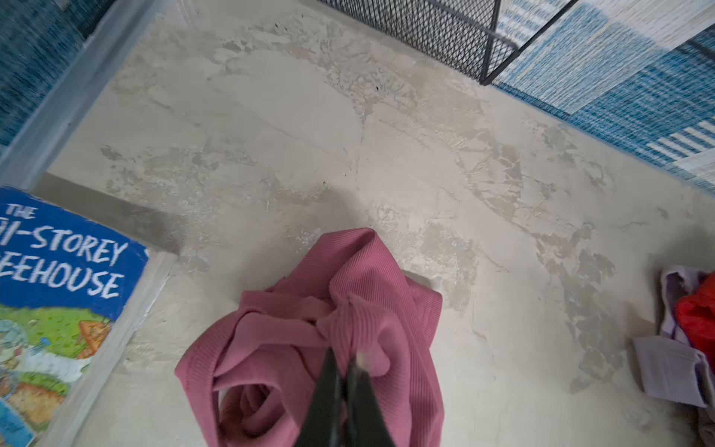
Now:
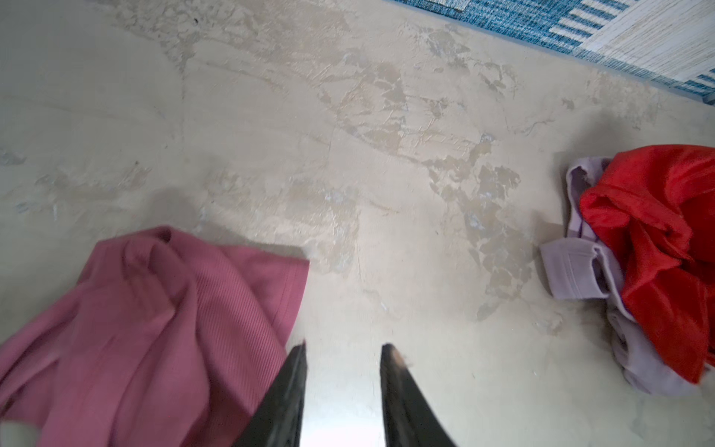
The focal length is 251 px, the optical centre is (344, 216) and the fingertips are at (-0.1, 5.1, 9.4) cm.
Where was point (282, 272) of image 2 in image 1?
[422, 297]
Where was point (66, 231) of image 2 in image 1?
[272, 221]
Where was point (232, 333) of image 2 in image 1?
[416, 338]
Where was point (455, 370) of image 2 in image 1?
[548, 435]
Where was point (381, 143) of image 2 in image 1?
[499, 210]
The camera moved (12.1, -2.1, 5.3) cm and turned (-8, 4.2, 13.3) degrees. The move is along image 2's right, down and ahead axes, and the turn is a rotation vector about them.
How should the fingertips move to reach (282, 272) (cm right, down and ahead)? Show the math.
Match in image 1: (422, 297)
Lens distortion: small
With the camera's turn undone = (422, 297) rotated by (8, -4.2, -13.3) degrees = (412, 242)
Shift in x = 412 - 282 = 130 px
Pixels from centre = 412 - 344 = 68 px
Depth = (focal length * move right - pixels from centre * move ahead) / shift = (251 * 12.1 - 68 * 5.3) / 130 = (3037.1 - 360.4) / 130 = 2676.7 / 130 = 20.6 cm
Right of the camera ~ -5.1 cm
Down from the camera ~ 4.3 cm
Offset = (right, down, depth) - fingertips = (-5.1, 4.3, 20.6) - (-0.1, 5.1, 9.4) = (-5.0, -0.8, 11.2) cm
Between the fingers? no
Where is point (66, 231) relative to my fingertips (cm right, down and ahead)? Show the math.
Match in image 1: (272, 221)
Lens distortion: small
With the camera's turn undone = (272, 221) rotated by (8, -4.2, -13.3) degrees = (251, 205)
Shift in x = 251 - 66 = 185 px
Pixels from centre = 251 - 344 = -93 px
Depth = (focal length * move right - pixels from centre * move ahead) / shift = (251 * 12.1 - (-93) * 5.3) / 185 = (3037.1 - (-492.9)) / 185 = 3530 / 185 = 19.1 cm
Right of the camera = (x - centre x) * depth / focal length = (66 - 344) * 19.1 / 251 = -21.2 cm
Down from the camera = (y - centre y) * depth / focal length = (231 - 216) * 19.1 / 251 = 1.1 cm
Offset = (right, down, depth) - fingertips = (-21.2, 1.1, 19.1) - (-0.1, 5.1, 9.4) = (-21.1, -4.0, 9.7) cm
Between the fingers? no
